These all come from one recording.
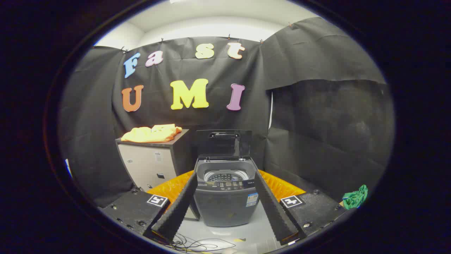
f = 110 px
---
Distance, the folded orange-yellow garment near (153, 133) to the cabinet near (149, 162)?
About 17.7 centimetres.
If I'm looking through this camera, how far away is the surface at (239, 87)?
About 107.2 centimetres.
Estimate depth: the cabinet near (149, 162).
About 45.2 centimetres.
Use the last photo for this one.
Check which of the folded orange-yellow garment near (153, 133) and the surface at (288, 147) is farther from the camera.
The surface at (288, 147).
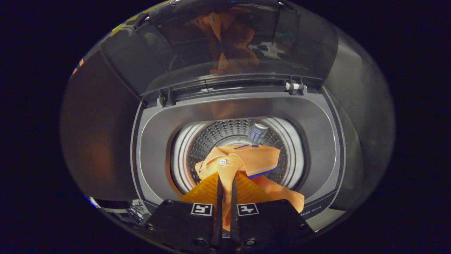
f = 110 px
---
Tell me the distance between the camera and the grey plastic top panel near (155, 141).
About 17.9 centimetres.
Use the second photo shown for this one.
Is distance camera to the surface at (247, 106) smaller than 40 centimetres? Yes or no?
Yes.
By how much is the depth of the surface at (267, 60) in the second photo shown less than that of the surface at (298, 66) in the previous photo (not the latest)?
45.2 centimetres.
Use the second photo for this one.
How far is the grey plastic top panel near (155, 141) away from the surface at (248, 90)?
About 19.4 centimetres.
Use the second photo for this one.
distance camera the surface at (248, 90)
About 16.6 centimetres.
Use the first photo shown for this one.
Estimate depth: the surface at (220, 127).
About 114.1 centimetres.
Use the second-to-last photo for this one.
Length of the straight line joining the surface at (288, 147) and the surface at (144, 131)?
About 112.7 centimetres.
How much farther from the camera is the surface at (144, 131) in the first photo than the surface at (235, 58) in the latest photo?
41.0 centimetres.
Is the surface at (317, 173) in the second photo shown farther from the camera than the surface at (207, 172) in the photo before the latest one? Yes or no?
No.
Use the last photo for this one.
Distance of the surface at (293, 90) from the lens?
About 15.3 centimetres.
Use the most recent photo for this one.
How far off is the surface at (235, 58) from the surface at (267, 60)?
About 4.6 centimetres.
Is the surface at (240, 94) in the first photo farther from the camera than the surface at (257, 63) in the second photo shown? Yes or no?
Yes.
